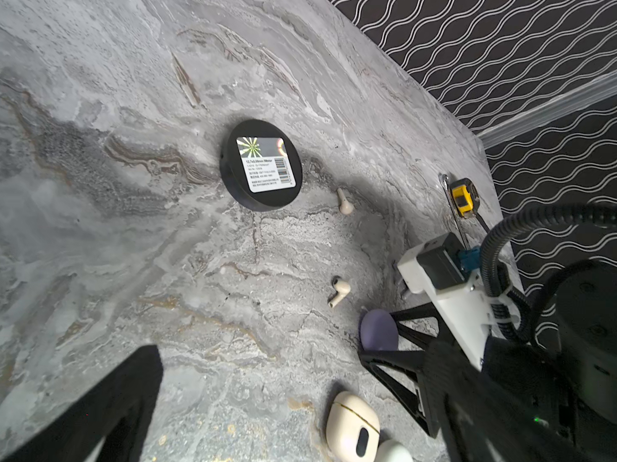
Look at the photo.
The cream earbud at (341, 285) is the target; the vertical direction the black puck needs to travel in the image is down.
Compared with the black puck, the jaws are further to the right in the image.
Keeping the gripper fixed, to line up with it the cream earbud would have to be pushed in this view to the left.
